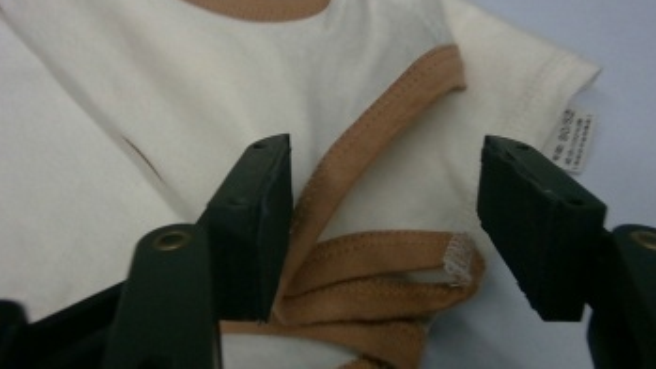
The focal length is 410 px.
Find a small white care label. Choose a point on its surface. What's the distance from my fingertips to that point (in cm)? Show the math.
Where the fingertips would meet: pixel (385, 166), depth ~ 11.2 cm
Small white care label: pixel (568, 145), depth ~ 12.3 cm
Ahead = object depth - fingertip depth = 12.3 - 11.2 = 1.1 cm
Right of the fingertips ~ 5.6 cm
Down from the fingertips ~ -0.6 cm
Total distance = sqrt(ahead**2 + right**2 + down**2) = sqrt(1.1**2 + 5.6**2 + (-0.6)**2) = 5.7 cm
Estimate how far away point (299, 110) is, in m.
0.130
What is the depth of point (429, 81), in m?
0.109
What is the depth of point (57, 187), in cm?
12.9
